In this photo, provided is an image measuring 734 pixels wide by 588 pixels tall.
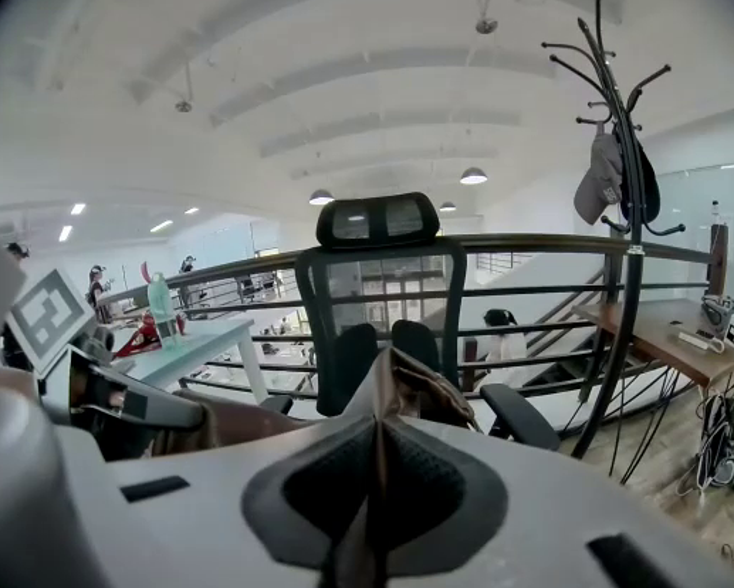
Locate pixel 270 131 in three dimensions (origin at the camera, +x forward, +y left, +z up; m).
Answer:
(3.428, 1.858, 3.128)

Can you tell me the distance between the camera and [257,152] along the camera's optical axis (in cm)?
398.2

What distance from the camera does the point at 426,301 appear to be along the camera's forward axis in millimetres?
608

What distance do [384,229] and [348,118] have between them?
406.3cm

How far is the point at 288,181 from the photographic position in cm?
502.1

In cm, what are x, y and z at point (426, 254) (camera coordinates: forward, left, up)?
(61.3, -17.5, 11.7)

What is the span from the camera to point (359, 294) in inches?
24.84

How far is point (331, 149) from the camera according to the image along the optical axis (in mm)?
4122

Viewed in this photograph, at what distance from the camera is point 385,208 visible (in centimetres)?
64.2

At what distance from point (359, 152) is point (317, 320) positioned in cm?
475.6

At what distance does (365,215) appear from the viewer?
2.113 feet

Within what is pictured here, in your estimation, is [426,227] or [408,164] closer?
[426,227]

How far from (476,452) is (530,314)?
7.755ft

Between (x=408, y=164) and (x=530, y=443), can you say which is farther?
(x=408, y=164)

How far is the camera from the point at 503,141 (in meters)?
3.28

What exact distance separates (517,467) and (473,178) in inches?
173.02
